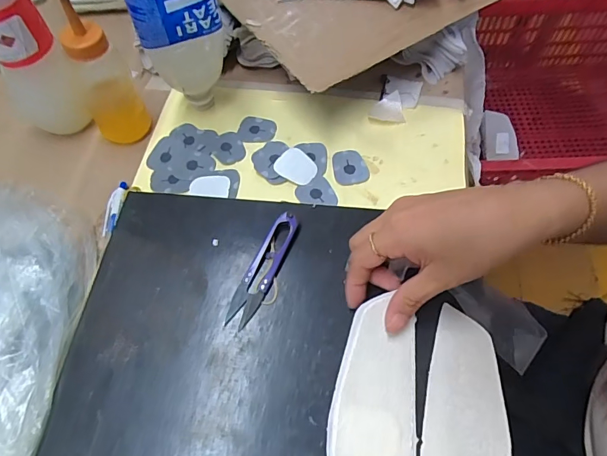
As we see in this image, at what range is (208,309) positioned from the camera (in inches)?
12.77

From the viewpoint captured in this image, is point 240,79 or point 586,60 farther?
point 586,60

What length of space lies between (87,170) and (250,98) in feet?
0.597

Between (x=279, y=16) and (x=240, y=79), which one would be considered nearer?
(x=279, y=16)

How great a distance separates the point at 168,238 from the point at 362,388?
0.195 m

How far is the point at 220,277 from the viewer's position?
1.103ft

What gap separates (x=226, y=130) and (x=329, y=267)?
0.192 metres

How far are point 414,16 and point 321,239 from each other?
25.1 centimetres

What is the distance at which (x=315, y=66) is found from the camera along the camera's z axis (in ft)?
1.290

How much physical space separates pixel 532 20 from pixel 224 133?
0.792 metres

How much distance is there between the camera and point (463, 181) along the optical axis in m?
0.400

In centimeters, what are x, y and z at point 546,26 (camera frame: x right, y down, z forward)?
(51.8, -42.8, 90.3)

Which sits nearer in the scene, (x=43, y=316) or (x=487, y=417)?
(x=487, y=417)

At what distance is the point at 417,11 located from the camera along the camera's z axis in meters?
0.427

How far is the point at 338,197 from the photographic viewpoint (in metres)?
0.398

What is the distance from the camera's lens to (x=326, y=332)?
1.034 feet

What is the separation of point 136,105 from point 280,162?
0.155 m

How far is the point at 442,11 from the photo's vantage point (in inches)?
16.82

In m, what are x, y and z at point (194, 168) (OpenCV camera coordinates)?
(-0.106, -0.058, 0.413)

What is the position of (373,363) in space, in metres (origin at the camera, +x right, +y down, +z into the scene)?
(0.049, 0.095, 0.297)

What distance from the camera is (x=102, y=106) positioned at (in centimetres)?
40.3

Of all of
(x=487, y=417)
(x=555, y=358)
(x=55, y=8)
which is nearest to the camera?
(x=487, y=417)

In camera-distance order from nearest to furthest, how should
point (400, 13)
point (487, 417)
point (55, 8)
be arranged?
point (487, 417)
point (400, 13)
point (55, 8)
